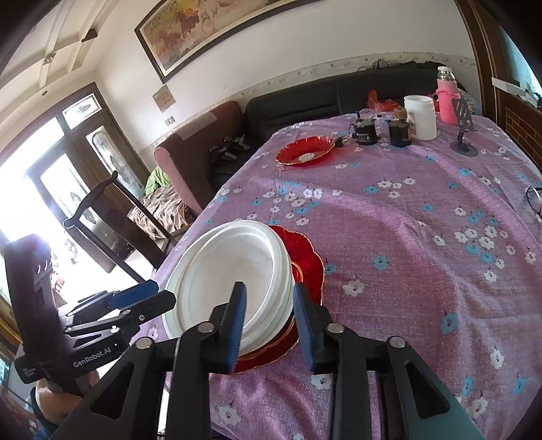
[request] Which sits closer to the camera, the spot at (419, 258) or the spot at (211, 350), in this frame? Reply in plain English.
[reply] That's the spot at (211, 350).
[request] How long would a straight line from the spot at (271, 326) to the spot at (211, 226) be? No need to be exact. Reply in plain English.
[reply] Best guess: 32 centimeters.
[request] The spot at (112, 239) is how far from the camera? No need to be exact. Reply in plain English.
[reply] About 248 centimeters from the camera.
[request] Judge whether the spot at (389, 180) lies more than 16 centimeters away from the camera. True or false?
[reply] true
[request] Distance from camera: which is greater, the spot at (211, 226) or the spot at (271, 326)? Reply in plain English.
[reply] I'd go with the spot at (211, 226).
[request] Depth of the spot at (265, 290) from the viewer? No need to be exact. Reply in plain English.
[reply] It's roughly 21 centimeters from the lens.
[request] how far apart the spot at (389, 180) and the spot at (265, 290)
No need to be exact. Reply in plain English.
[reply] Approximately 30 centimeters.
